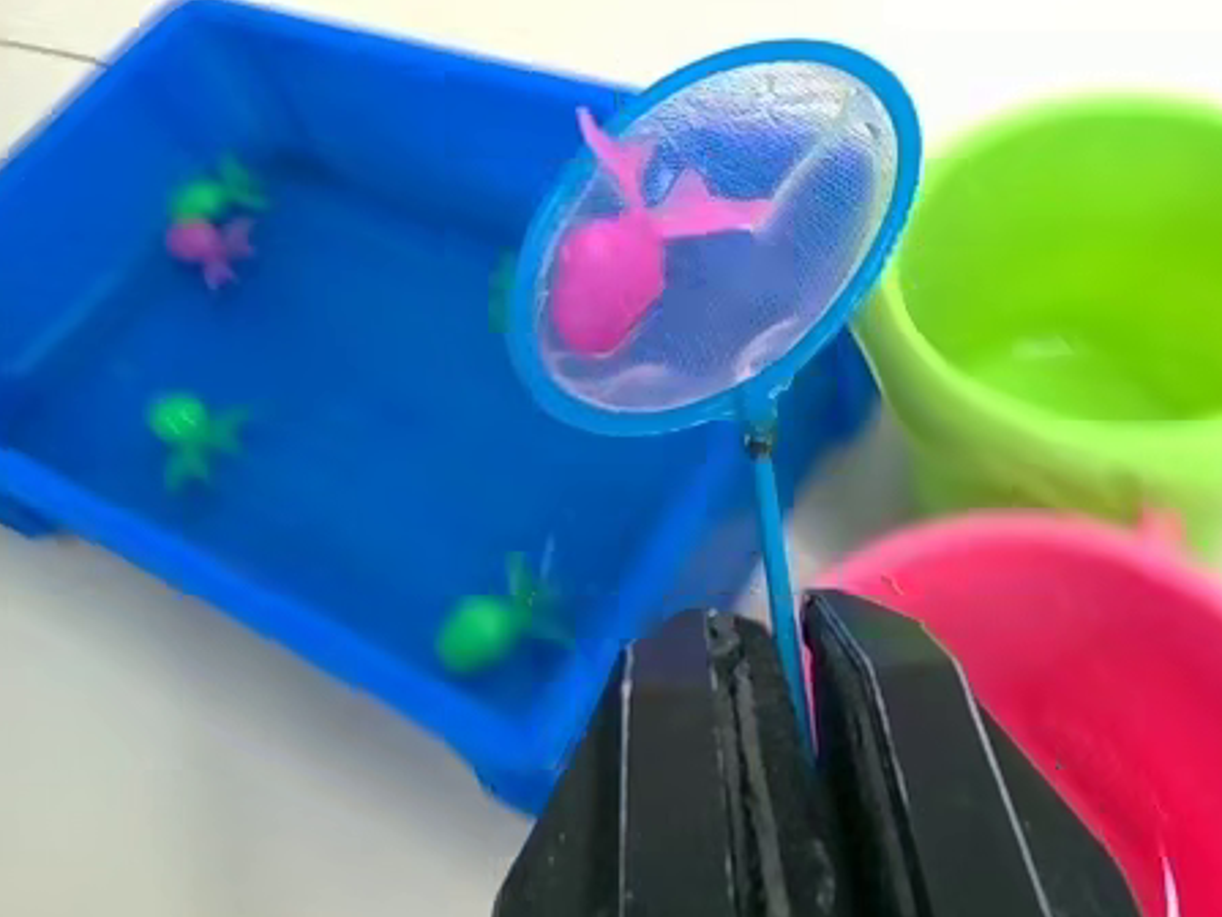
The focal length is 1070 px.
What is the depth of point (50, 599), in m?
0.345
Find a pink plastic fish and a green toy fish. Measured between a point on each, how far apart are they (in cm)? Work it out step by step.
Pink plastic fish: at (195, 238), depth ≈ 40.0 cm
Green toy fish: at (200, 435), depth ≈ 36.5 cm
Gap in the image plane ≈ 8.0 cm
Depth gap = 40.0 − 36.5 = 3.5 cm
Total distance = √(gap in the image plane² + depth gap²) = √(8.0² + 3.5²) = 8.7 cm
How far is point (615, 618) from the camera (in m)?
0.237
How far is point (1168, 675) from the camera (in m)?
0.213
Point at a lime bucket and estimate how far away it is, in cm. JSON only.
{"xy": [1127, 317], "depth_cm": 29.6}
